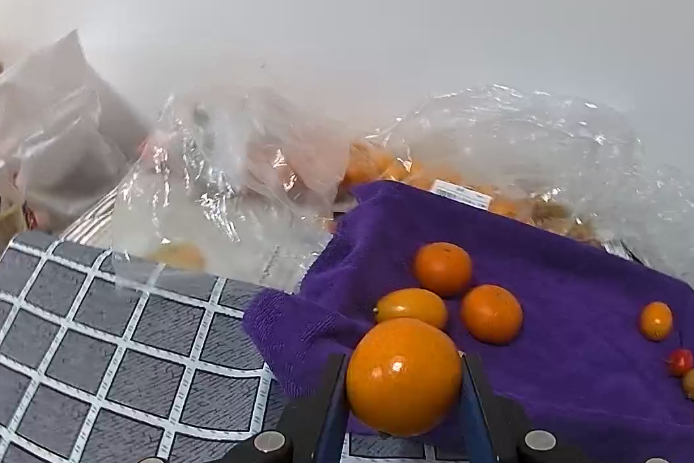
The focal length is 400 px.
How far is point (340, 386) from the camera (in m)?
0.098
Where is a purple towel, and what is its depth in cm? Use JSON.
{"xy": [581, 370], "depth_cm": 25.4}
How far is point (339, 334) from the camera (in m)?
0.181
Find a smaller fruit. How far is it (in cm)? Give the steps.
Location: (411, 302)
Endpoints: (377, 303), (446, 310)
Span in the image = √((446 − 377)² + (310 − 303)²) = 69 px
Actual span ≈ 4.1 cm
Depth = focal length × actual span ÷ span in the image = 400 × 4.1 ÷ 69 = 23.8 cm
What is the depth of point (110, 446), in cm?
13.3
